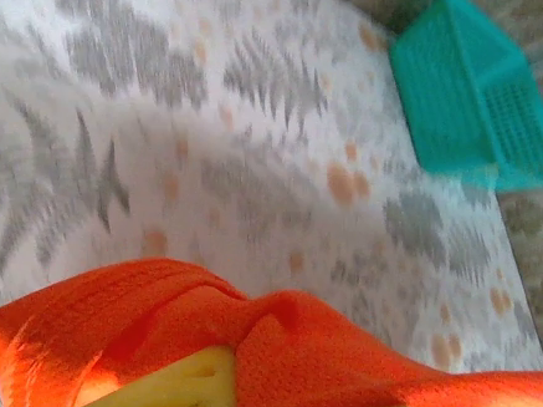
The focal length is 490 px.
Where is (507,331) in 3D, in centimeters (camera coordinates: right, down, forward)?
(33.0, 17.9, 70.9)

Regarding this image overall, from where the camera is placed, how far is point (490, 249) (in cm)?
75.5

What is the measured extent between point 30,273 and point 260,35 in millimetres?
321

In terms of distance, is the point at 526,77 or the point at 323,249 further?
the point at 526,77

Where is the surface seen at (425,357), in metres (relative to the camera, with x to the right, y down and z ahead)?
(0.158, 0.159, 0.516)

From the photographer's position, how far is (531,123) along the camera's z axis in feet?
2.757

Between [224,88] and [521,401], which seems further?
[224,88]

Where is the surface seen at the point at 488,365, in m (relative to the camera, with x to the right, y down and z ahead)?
(0.269, 0.201, 0.627)

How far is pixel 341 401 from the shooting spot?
0.234 feet

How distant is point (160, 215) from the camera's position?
12.40 inches

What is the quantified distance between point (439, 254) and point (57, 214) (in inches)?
19.07

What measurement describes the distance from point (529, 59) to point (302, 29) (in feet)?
1.765

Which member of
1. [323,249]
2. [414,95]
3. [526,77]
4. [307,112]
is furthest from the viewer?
[526,77]

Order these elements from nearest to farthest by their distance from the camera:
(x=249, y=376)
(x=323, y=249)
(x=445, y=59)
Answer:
1. (x=249, y=376)
2. (x=323, y=249)
3. (x=445, y=59)

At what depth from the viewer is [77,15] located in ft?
1.020

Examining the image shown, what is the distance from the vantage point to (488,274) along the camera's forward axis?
0.720 metres

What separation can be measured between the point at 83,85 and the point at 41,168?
6.8 centimetres

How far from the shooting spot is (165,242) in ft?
1.023

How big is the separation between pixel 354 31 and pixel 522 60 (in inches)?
14.90

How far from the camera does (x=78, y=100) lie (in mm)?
293

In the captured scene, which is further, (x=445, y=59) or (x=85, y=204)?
(x=445, y=59)

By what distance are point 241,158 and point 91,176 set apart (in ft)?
0.453

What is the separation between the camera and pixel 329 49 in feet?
1.854
